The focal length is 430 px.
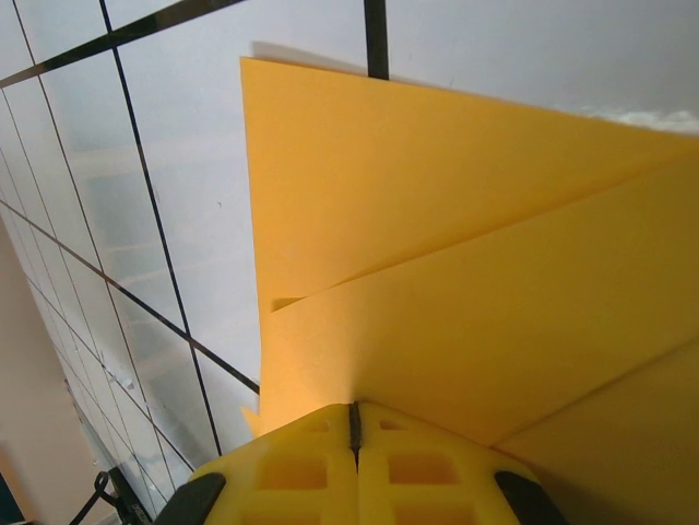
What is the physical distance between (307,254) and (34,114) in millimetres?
217

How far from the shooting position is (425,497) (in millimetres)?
58

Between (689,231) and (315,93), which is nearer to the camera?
(689,231)

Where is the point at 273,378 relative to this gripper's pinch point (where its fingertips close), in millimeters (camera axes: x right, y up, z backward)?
(-22, 4, -23)

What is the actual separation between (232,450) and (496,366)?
0.455ft

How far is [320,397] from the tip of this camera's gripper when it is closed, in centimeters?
1.3

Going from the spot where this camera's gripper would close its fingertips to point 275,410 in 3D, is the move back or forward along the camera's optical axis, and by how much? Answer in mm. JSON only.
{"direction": "forward", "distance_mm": 29}

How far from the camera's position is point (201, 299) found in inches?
5.49

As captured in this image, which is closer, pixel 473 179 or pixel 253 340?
pixel 473 179

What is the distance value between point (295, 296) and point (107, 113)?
4.05 inches

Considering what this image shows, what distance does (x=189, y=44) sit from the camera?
9.4 centimetres

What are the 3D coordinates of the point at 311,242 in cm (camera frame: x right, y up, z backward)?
(-0.7, 0.5, -8.6)

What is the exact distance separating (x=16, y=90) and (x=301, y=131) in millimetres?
238

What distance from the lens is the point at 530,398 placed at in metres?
0.062

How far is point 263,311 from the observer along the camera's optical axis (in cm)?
10.7

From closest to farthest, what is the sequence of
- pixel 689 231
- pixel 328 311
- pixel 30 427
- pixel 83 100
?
pixel 689 231, pixel 328 311, pixel 83 100, pixel 30 427

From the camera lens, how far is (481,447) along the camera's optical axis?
7.0 cm

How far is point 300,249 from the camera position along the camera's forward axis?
8.9 cm

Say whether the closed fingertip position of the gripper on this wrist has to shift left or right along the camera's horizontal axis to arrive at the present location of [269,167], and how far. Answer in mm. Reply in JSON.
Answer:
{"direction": "left", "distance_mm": 18}

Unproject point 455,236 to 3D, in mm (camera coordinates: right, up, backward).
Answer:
(15, 4, -61)

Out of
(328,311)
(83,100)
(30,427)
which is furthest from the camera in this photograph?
(30,427)

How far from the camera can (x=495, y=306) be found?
0.061 meters

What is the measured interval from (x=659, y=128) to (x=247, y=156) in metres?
0.072

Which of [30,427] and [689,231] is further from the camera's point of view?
[30,427]

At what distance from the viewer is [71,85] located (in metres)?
0.162

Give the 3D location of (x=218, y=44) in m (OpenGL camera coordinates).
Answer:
(-0.026, 0.045, -0.087)

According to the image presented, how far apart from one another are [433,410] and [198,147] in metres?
0.082
